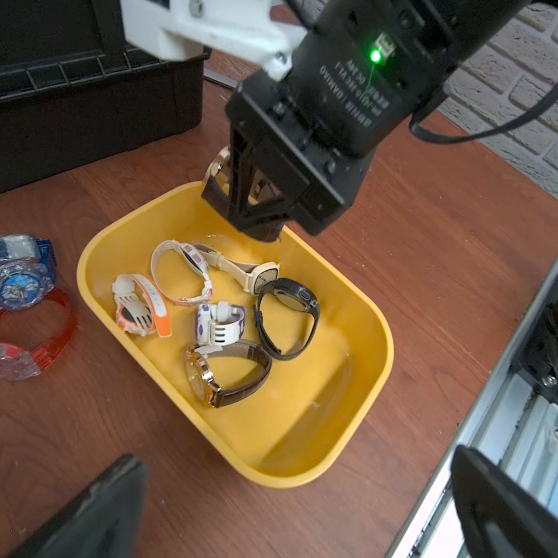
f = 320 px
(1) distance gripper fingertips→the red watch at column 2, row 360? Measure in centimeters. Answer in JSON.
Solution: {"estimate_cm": 25.3}
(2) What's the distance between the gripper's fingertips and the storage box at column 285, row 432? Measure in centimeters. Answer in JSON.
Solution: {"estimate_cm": 19.6}
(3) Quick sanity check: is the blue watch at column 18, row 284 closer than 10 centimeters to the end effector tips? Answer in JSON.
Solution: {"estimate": false}
